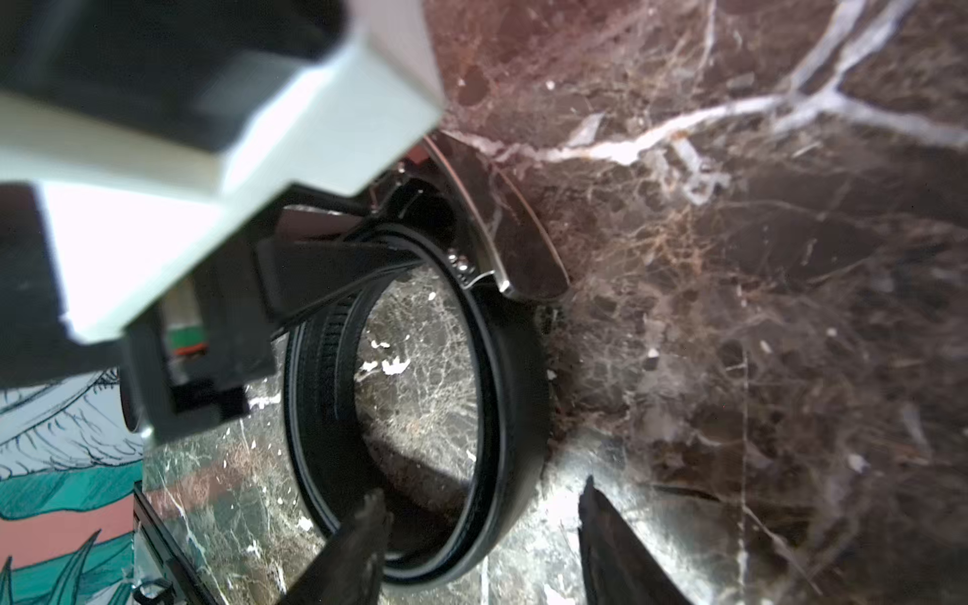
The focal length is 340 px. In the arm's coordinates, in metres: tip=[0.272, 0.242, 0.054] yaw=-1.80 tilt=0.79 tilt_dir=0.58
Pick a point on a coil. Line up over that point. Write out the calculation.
Coil: pixel (523, 398)
Spot straight below the gripper: (514, 481)
Error right in the image ≈ 0.001 m
Error up in the image ≈ 0.024 m
Image right, in the arm's axes = (cos(yaw), sin(yaw)) = (cos(-1.80), sin(-1.80)) = (-0.227, -0.974)
Image up, in the arm's axes = (-sin(yaw), cos(yaw)) = (0.974, -0.227)
Move = error right × image right + error up × image up = 0.001 × (-0.227, -0.974) + 0.024 × (0.974, -0.227) = (0.023, -0.006) m
Goal = tip + move = (0.272, 0.242) + (0.023, -0.006) = (0.295, 0.236) m
Distance to move = √(0.023² + (-0.006)²) = 0.024 m
Lined up to begin with (within 0.02 m)? 0.024 ≥ 0.02, so no
